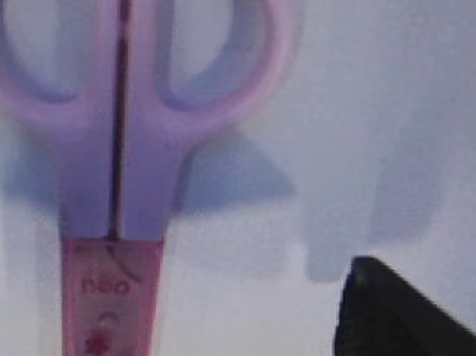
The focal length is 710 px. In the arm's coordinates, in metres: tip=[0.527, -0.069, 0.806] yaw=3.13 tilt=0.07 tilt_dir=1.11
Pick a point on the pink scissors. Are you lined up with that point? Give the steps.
Pink scissors: pixel (119, 247)
Where the gripper would land: (156, 262)
Gap right in the image ~ -0.006 m
Gap up in the image ~ 0.003 m
Image right, in the arm's axes = (cos(yaw), sin(yaw)) = (cos(3.13), sin(3.13)) = (-1.000, 0.012)
Image up, in the arm's axes = (-sin(yaw), cos(yaw)) = (-0.012, -1.000)
Move = gap right * image right + gap up * image up = -0.006 * (-1.000, 0.012) + 0.003 * (-0.012, -1.000) = (0.006, -0.003) m
Goal = tip + move = (0.527, -0.069) + (0.006, -0.003) = (0.533, -0.072) m
Distance to move = sqrt(0.006**2 + (-0.003)**2) = 0.007 m
Lined up (within 0.02 m)? 0.007 < 0.02, so yes
